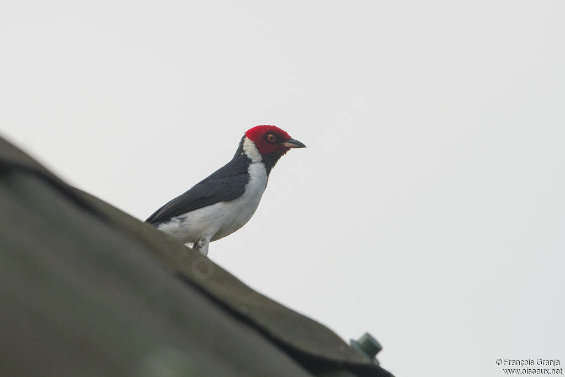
By what amount is pixel column 179, row 229 deeper than pixel column 4, row 302? 40 cm
Find which of pixel column 113, row 279 and the bird lies farther from the camera. the bird
In this picture, how far from the camera is pixel column 53, row 264? 32 cm
Tell me the distance between pixel column 4, row 302 and the bird at column 225, row 191. 41 cm
For the log: distance between pixel column 53, row 264 and pixel column 179, row 229? 39 cm
